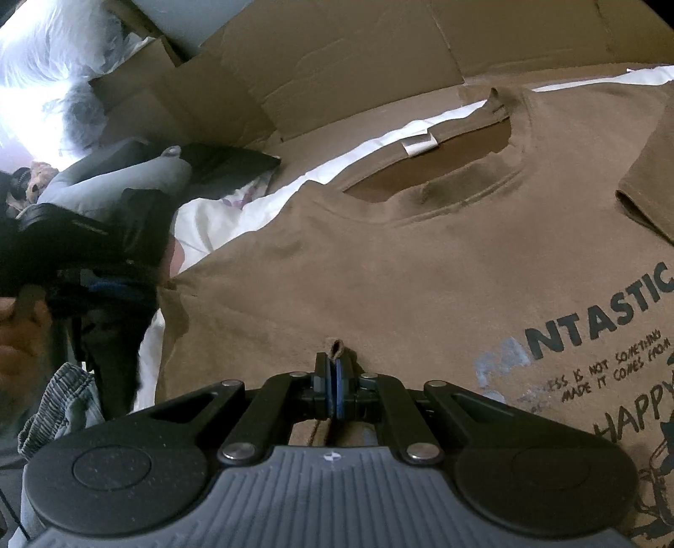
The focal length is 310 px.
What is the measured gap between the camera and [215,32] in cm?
31.0

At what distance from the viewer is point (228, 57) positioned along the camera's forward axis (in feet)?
1.131

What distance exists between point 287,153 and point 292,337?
1.114ft

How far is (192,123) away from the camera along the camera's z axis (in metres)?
0.444

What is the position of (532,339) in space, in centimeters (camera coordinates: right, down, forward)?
(8.7, 2.4, 11.6)

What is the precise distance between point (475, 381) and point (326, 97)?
410 mm

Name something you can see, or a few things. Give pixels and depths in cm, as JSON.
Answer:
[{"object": "brown printed T-shirt", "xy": [421, 261], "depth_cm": 16.9}]

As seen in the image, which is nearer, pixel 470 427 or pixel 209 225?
pixel 470 427

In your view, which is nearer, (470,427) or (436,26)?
(470,427)

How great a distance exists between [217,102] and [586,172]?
1.624 ft

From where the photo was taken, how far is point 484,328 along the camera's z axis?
0.434 ft

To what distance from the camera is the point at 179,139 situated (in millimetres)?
469

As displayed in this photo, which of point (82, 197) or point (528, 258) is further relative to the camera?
point (82, 197)

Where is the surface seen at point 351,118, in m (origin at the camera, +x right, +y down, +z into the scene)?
(0.023, -0.235, 0.395)

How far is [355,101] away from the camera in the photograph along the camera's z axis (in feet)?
1.239

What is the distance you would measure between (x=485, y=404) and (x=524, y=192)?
5.42 inches

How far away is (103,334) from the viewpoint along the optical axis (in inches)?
11.07

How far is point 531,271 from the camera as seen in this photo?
13.1 cm
